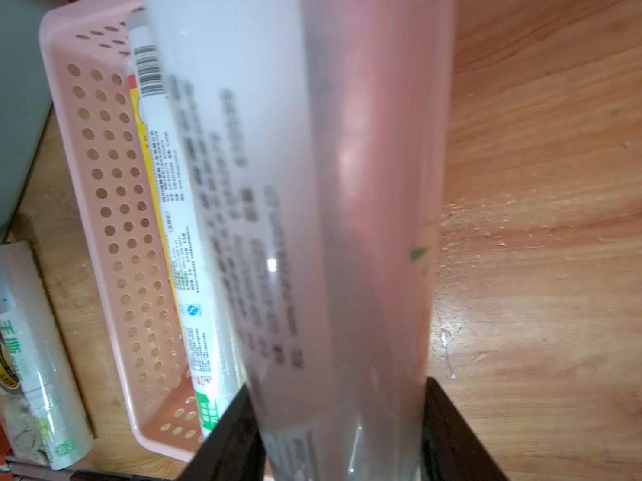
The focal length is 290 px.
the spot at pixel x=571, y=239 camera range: 19 centimetres
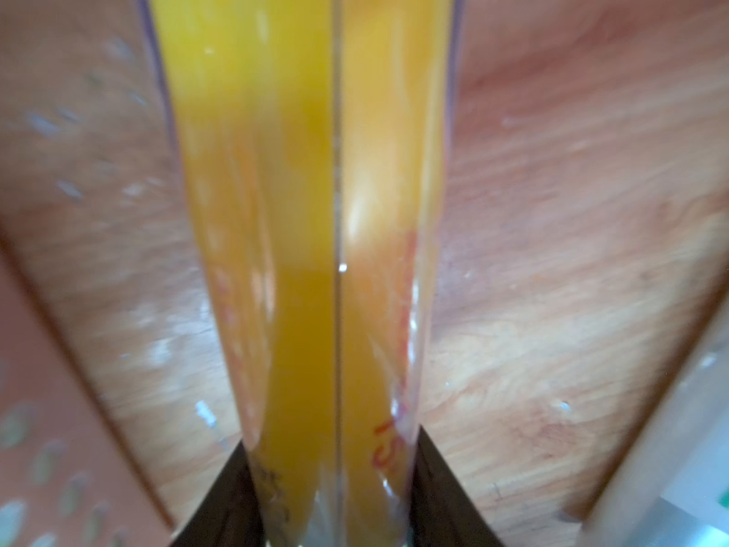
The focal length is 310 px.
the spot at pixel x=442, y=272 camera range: 10 centimetres
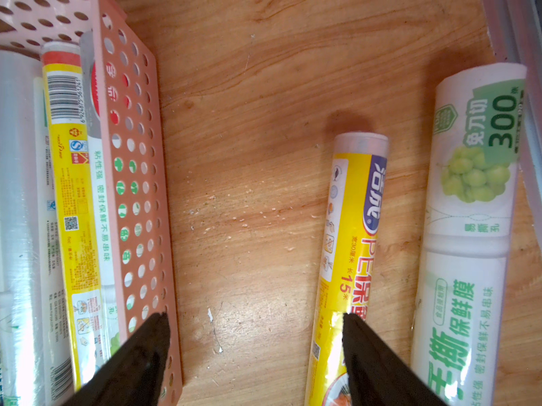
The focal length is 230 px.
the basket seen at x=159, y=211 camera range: 20 centimetres
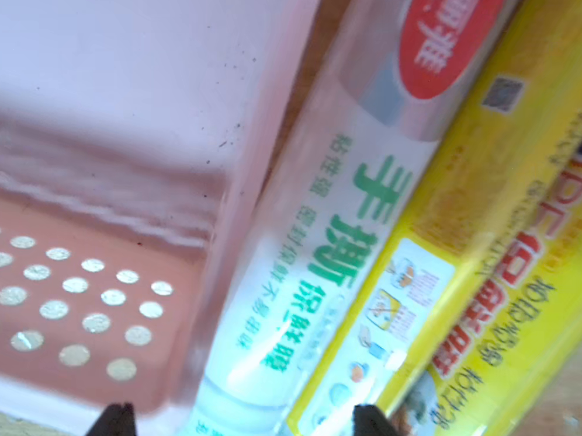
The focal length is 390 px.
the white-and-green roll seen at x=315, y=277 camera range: 13 centimetres
